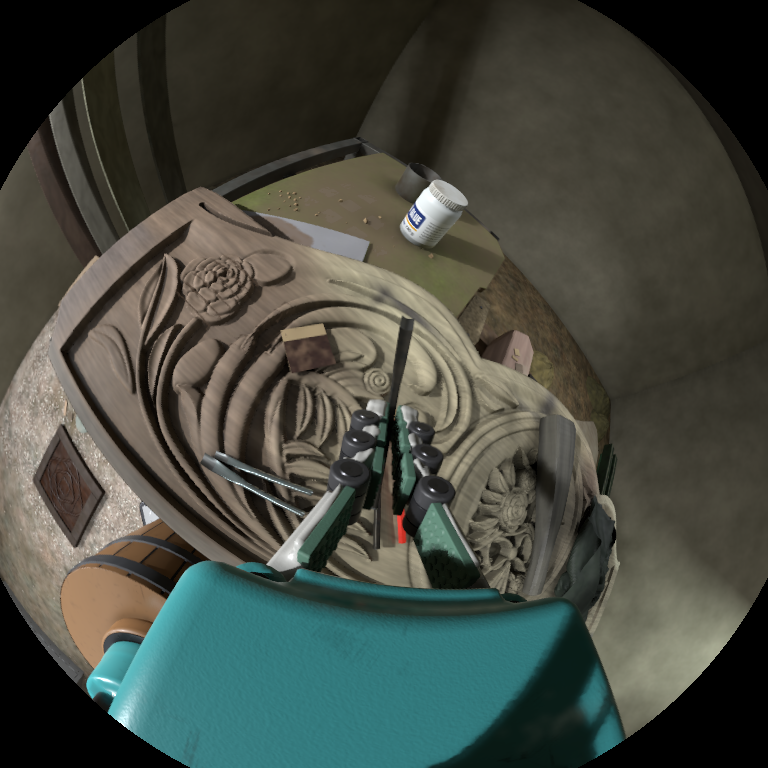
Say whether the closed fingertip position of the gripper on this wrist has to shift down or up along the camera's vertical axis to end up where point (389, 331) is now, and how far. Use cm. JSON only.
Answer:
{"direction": "up", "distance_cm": 9.4}

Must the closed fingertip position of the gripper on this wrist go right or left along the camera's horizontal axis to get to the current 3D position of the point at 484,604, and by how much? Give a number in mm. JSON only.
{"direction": "right", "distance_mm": 17}

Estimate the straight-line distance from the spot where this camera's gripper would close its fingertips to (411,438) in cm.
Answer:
2.7

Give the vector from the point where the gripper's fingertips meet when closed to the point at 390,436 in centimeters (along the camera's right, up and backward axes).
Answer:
(0.1, -0.6, -1.5)

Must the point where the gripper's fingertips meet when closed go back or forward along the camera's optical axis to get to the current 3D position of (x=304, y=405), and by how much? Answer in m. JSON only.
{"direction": "forward", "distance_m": 0.108}

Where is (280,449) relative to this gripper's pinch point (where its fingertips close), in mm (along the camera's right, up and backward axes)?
(-104, -36, -85)

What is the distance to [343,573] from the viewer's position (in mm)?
218

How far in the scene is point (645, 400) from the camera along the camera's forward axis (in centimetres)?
204.7

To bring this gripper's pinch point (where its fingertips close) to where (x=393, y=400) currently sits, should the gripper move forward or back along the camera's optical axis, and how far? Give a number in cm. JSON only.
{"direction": "forward", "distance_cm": 2.6}

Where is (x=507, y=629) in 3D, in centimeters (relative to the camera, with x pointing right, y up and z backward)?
(2.2, -4.3, -2.7)

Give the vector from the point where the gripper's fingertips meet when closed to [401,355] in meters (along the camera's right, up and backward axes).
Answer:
(0.010, 0.049, -0.045)

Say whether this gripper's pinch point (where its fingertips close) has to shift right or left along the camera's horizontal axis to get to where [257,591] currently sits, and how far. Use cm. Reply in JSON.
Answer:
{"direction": "left", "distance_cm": 2.3}

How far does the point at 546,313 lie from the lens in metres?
2.228

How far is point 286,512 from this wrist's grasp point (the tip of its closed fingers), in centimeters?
15.9

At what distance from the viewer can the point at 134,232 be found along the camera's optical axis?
0.198 metres

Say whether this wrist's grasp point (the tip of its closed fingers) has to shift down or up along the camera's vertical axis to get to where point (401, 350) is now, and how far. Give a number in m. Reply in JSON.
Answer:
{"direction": "up", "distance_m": 0.053}

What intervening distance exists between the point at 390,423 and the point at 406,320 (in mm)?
92

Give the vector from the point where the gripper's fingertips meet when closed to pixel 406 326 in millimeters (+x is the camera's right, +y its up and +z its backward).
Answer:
(15, 75, -61)
